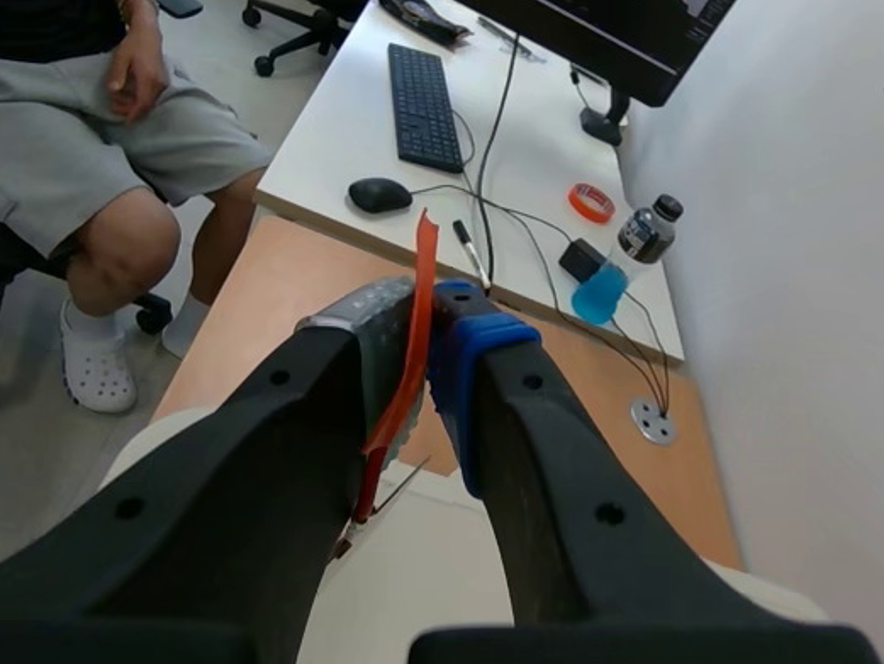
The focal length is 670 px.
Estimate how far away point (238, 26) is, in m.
2.480
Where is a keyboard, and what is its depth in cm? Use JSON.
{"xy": [425, 131], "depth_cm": 114.3}
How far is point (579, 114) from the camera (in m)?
1.529
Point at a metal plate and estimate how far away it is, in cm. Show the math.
Pixel: (659, 430)
Edges: (631, 408), (675, 437)
Apparent size = √((675 - 631)² + (437 - 408)²) = 53 px
True size ≈ 7.3 cm
Depth = focal length × true size / apparent size = 670 × 7.3 / 53 = 92.3 cm
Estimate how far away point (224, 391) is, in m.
0.664
